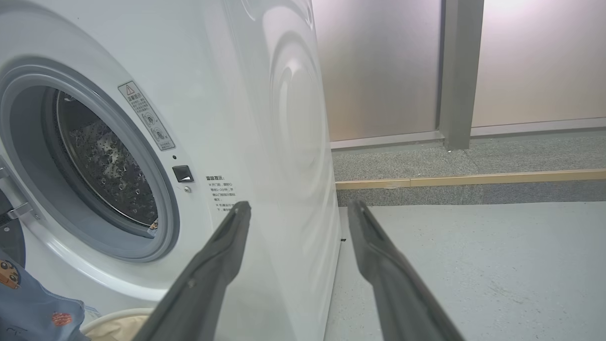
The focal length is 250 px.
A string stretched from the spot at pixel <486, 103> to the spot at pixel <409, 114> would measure 30.8 cm.
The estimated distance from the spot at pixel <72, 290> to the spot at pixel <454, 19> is 138.5 cm.
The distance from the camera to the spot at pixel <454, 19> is 86.7 cm.
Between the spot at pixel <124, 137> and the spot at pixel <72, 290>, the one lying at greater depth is the spot at pixel <72, 290>.
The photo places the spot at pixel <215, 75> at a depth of 22.3 cm.
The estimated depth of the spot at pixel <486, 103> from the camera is 102.2 cm.
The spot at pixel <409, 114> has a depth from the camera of 112.1 cm.
